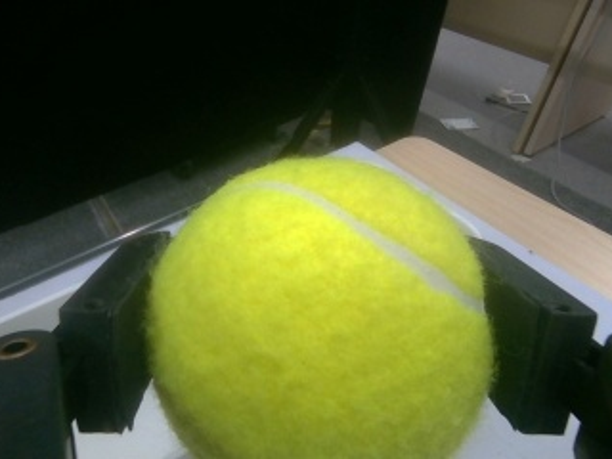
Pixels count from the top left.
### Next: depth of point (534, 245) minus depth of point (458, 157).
-97 mm

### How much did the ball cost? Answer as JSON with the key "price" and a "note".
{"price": null, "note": "The price can't be told from the photo."}

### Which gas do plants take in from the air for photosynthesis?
Carbon dioxide

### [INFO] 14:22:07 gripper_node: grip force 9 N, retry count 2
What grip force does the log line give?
9 N

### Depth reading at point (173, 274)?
72 mm

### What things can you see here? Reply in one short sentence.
I can see a tennis ball between two black gripper fingers, a pale surface beneath it, a light wooden surface, and a large dark area behind.

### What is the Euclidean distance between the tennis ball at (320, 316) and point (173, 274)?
28 mm

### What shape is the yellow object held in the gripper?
Round, like a sphere

